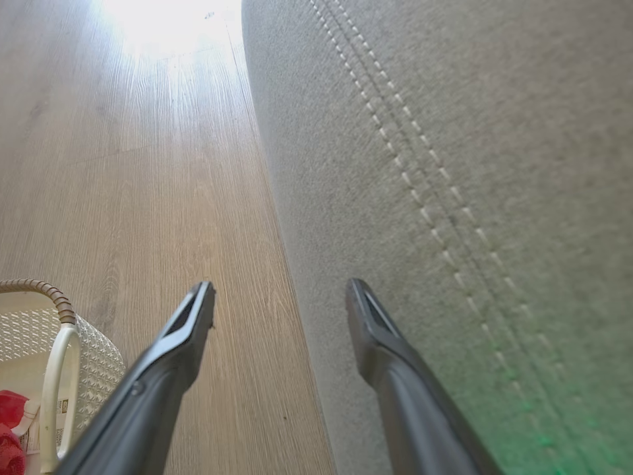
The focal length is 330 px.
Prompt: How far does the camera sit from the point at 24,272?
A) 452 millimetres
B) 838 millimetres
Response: A)

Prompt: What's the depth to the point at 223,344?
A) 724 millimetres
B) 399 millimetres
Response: B)

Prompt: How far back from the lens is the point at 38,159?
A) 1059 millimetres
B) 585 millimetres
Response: B)

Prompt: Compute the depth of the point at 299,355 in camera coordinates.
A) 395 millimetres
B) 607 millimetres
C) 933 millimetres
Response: A)

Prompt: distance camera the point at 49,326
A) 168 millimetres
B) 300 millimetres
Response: B)

